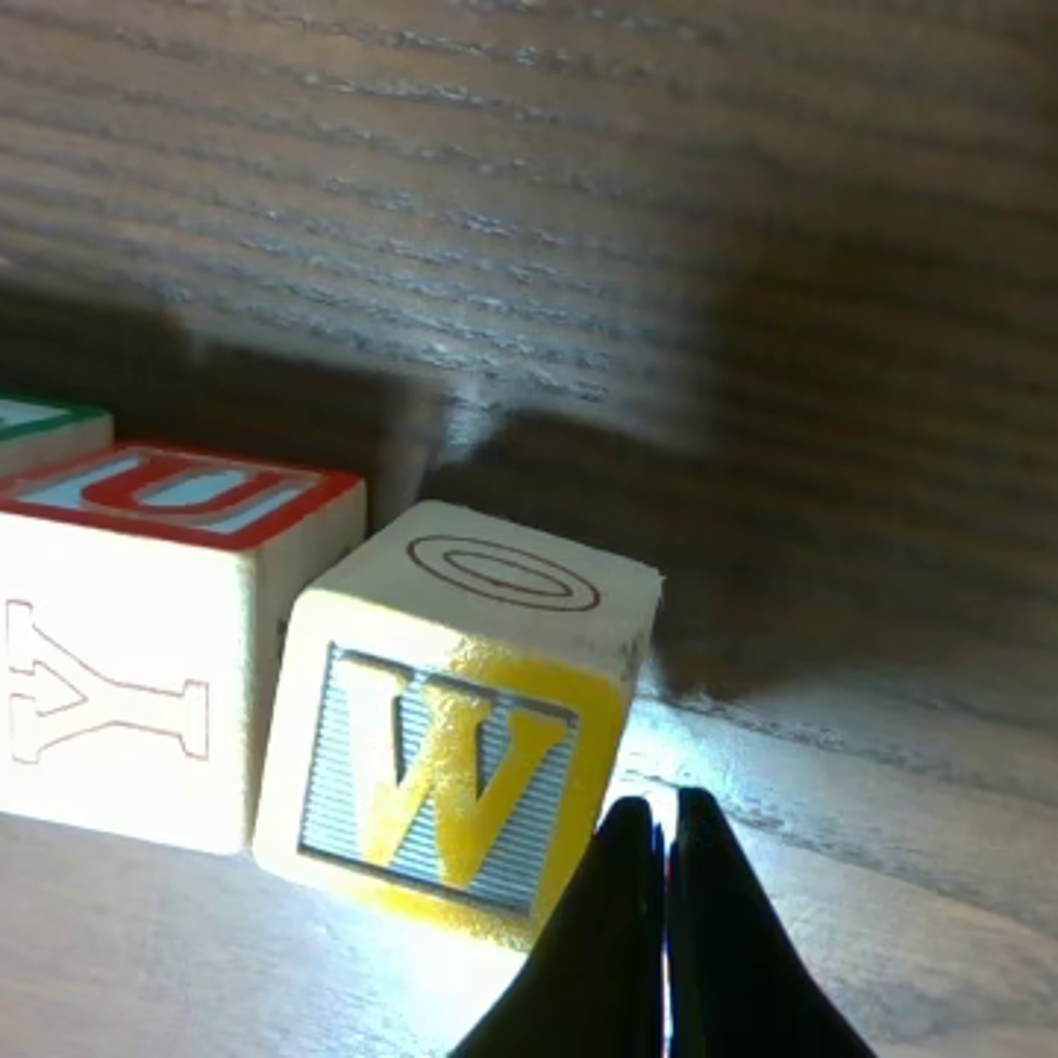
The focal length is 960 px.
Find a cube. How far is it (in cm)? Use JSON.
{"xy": [468, 633], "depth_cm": 8.3}
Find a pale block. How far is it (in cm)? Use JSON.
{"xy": [136, 556], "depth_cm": 8.2}
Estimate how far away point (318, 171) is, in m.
0.100
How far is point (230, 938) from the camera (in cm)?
12.9
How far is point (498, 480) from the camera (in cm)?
10.8
